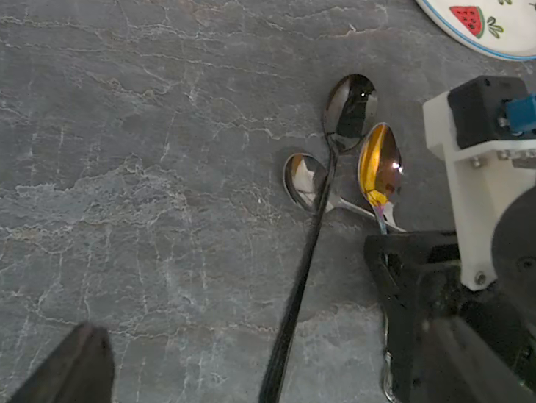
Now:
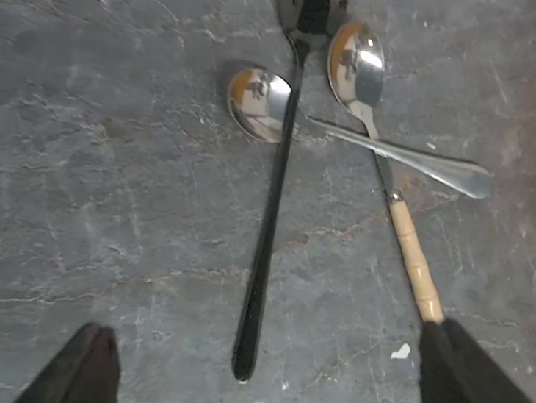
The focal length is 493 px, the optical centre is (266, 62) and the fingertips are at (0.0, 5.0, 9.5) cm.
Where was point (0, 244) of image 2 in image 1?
[100, 282]
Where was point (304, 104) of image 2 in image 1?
[336, 198]
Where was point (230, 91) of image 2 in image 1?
[285, 172]
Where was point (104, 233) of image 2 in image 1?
[180, 284]
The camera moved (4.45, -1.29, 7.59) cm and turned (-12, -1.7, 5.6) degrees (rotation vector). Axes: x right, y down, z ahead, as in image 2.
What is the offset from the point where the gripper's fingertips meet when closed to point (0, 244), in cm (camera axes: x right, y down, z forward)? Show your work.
Match in image 1: (100, 282)
Lens distortion: small
Without the rotation = (100, 282) rotated by (12, 1.7, -5.6) degrees = (143, 179)
Parallax in x = 143 - 0 = 143 px
Pixels from centre = 143 - 266 = -123 px
Depth = (focal length * move right - pixels from centre * move ahead) / parallax = (493 * 4.45 - (-123) * 7.59) / 143 = (2193.85 - (-933.57)) / 143 = 3127.42 / 143 = 21.9 cm
Right of the camera: about -11.9 cm
Down from the camera: about 7.5 cm
Offset = (right, down, depth) - fingertips = (-11.9, 7.5, 21.9) - (0.0, 5.0, 9.5) = (-11.9, 2.5, 12.4) cm
Between the fingers? no
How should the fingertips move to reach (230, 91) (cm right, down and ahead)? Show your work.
Match in image 1: (285, 172)
Lens distortion: small
Without the rotation = (285, 172) rotated by (12, 1.7, -5.6) degrees = (305, 64)
Parallax in x = 305 - 230 = 75 px
Pixels from centre = 305 - 266 = 39 px
Depth = (focal length * move right - pixels from centre * move ahead) / parallax = (493 * 4.45 - 39 * 7.59) / 75 = (2193.85 - 296.01) / 75 = 1897.84 / 75 = 25.3 cm
Right of the camera = (x - centre x) * depth / focal length = (230 - 266) * 25.3 / 493 = -1.8 cm
Down from the camera = (y - centre y) * depth / focal length = (91 - 62) * 25.3 / 493 = 1.5 cm
Offset = (right, down, depth) - fingertips = (-1.8, 1.5, 25.3) - (0.0, 5.0, 9.5) = (-1.8, -3.5, 15.8) cm
Between the fingers? no
